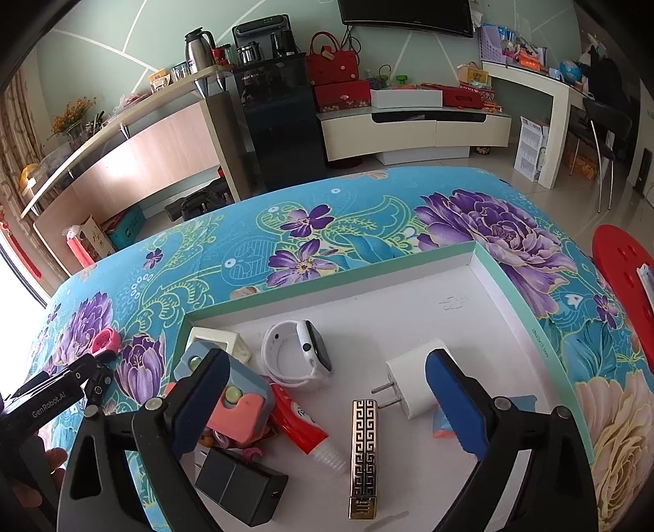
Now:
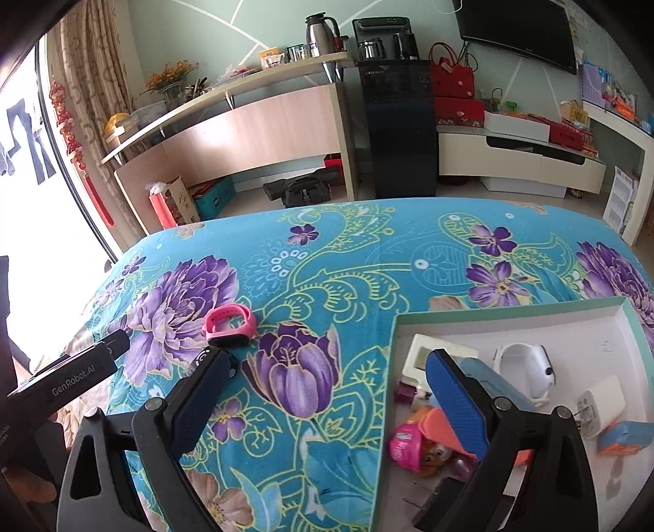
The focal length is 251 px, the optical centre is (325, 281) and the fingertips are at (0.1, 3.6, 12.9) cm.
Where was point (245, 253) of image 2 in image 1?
[118, 284]
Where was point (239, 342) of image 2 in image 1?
[111, 356]
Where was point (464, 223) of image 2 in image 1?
[282, 212]
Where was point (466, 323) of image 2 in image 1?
[247, 310]
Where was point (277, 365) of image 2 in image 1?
[132, 368]
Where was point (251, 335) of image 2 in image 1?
[117, 350]
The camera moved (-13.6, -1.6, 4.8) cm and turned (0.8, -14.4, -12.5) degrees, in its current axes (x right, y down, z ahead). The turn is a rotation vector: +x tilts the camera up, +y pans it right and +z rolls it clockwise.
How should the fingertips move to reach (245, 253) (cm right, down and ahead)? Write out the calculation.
Same point in image 1: (118, 284)
Lens distortion: too large to triangulate
Depth ≈ 33.2 cm
Right of the camera ≈ -11.1 cm
Down from the camera ≈ -3.9 cm
Offset = (right, down, depth) - fingertips = (-11.1, -3.9, 33.2) - (0.1, 3.6, 12.9) = (-11.2, -7.5, 20.3) cm
If I closed now, would that point be between the fingertips? no
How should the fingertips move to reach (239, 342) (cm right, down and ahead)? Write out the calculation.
Same point in image 1: (111, 356)
Lens distortion: too large to triangulate
Depth ≈ 22.4 cm
Right of the camera ≈ -8.3 cm
Down from the camera ≈ 5.8 cm
Offset = (right, down, depth) - fingertips = (-8.3, 5.8, 22.4) - (0.1, 3.6, 12.9) = (-8.4, 2.2, 9.5) cm
If I closed now, would that point be between the fingertips? no
